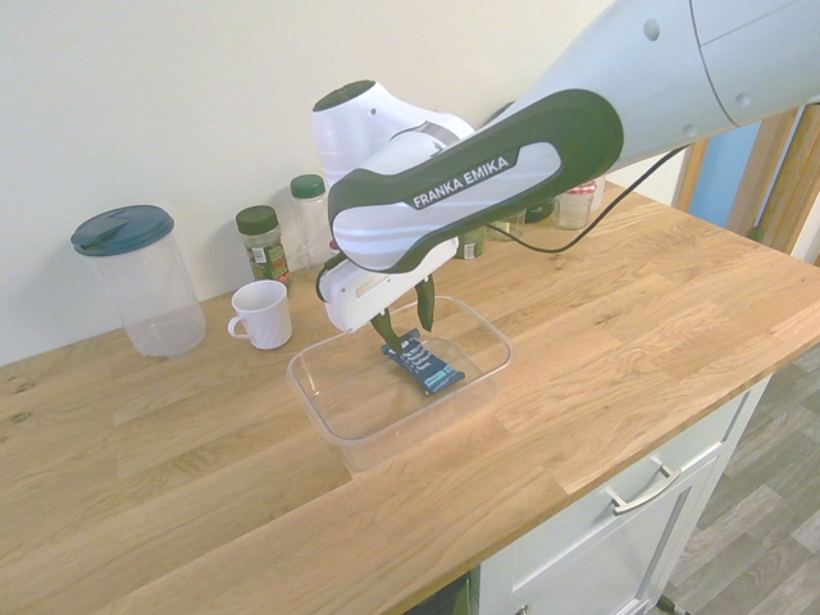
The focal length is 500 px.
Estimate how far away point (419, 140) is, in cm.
44.5
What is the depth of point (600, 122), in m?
0.295
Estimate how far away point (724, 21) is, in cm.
26.4
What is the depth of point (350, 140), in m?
0.480
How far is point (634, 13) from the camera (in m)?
0.288
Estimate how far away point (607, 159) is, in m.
0.309
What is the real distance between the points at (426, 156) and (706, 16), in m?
0.218
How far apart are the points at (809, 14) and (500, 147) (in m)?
0.163
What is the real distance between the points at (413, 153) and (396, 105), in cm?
7.0
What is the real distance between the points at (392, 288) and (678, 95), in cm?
38.8
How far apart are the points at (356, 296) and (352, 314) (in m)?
0.022
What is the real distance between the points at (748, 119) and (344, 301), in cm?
40.5
